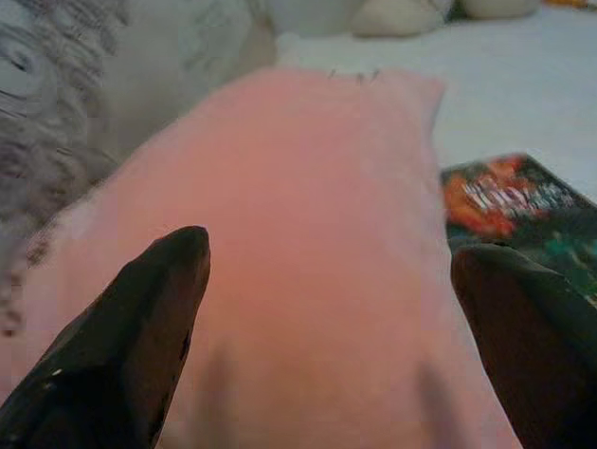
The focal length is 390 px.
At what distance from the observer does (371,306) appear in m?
0.158

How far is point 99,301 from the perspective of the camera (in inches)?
2.68

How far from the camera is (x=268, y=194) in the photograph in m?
0.203

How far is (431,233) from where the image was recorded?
21.0 centimetres

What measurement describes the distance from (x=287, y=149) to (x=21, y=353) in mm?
168

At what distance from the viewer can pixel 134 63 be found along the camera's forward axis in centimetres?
40.2

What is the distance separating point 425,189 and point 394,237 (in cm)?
6.7

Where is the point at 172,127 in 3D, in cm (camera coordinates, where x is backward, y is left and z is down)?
(-29.5, 9.5, -7.3)

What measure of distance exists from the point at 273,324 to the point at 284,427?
3.6cm

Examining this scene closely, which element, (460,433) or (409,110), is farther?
(409,110)

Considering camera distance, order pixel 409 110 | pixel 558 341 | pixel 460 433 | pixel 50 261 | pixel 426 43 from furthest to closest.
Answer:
pixel 426 43 → pixel 409 110 → pixel 50 261 → pixel 460 433 → pixel 558 341

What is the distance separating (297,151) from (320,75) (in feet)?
0.437

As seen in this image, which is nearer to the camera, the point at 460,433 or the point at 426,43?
the point at 460,433

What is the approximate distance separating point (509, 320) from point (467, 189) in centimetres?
33.4

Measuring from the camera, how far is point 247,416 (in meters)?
0.137

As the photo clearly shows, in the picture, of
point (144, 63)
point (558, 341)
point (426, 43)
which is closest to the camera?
point (558, 341)

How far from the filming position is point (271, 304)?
0.512ft

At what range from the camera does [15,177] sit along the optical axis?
24.7 cm

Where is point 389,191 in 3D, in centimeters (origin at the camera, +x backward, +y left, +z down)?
(-22.1, -5.2, -1.9)

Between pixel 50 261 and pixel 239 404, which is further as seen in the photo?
pixel 50 261

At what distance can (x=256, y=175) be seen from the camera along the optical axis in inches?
8.55

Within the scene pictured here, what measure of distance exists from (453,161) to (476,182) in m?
0.078

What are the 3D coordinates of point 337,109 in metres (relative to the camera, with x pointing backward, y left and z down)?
(-0.283, -0.029, -0.083)
